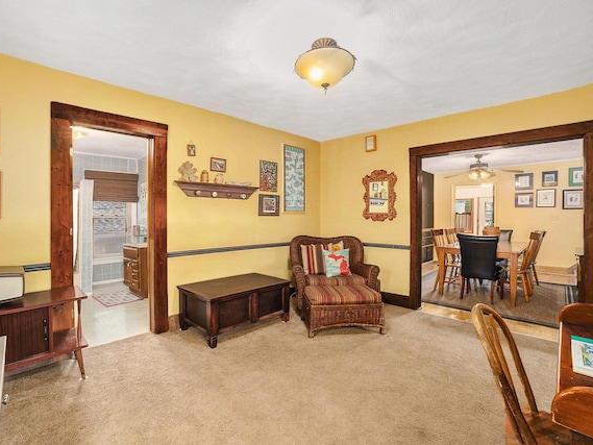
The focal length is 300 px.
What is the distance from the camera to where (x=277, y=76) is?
2708 mm

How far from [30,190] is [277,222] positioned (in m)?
2.81

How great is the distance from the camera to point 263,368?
2483mm

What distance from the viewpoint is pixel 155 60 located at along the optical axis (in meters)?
2.40

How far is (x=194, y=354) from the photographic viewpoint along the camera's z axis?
2.69m

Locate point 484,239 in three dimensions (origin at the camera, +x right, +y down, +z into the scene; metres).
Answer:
(2.57, 0.23, 4.24)

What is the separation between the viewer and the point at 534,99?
129 inches

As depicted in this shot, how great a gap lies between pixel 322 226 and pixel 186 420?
3.66 meters

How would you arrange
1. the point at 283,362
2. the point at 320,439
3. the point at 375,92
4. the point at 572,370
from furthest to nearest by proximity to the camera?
1. the point at 375,92
2. the point at 283,362
3. the point at 320,439
4. the point at 572,370

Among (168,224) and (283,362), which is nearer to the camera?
(283,362)

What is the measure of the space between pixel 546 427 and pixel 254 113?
3589mm

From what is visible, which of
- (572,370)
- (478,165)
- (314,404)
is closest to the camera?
(572,370)

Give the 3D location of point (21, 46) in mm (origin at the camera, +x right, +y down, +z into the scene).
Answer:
(-2053, -1313, 2164)

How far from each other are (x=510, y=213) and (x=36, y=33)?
874 cm

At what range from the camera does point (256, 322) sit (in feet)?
10.8

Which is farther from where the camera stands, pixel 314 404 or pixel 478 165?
pixel 478 165

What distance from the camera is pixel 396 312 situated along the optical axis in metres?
3.97

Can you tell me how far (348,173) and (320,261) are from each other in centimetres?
160

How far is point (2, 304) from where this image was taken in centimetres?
203

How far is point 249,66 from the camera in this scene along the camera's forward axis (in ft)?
8.24

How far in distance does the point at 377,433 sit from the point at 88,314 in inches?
146

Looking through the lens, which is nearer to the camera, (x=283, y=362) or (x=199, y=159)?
(x=283, y=362)

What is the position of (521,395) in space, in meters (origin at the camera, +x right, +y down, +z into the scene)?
(1.57, 1.21, 2.16)
